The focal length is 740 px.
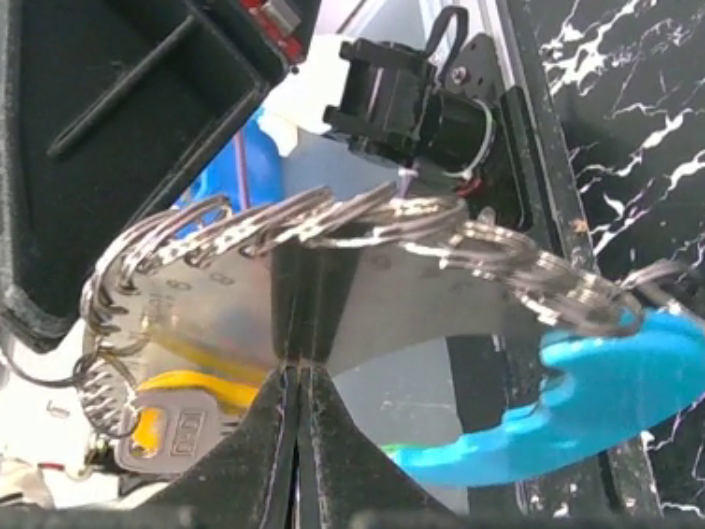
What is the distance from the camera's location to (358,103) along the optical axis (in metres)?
0.526

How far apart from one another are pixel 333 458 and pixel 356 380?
0.623 metres

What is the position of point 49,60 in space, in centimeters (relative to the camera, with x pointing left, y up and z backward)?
(6.3, 4.2, -14.9)

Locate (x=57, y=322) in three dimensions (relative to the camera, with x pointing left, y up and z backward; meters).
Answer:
(0.054, -0.011, -0.130)

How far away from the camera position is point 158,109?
16.6 cm

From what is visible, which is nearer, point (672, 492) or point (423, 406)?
point (672, 492)

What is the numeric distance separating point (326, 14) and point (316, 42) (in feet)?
1.272

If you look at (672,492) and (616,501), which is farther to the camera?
(616,501)

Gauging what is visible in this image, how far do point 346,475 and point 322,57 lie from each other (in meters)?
0.462

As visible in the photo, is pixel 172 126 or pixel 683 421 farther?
pixel 683 421

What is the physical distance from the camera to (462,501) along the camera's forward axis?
54.8 cm

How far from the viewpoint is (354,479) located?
86 mm

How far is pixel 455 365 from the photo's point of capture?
1.932 ft

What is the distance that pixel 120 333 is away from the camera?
0.141 m

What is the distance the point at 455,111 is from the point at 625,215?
0.531ft

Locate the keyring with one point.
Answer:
(346, 225)

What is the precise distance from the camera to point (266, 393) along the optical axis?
0.123m

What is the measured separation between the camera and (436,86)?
1.879ft
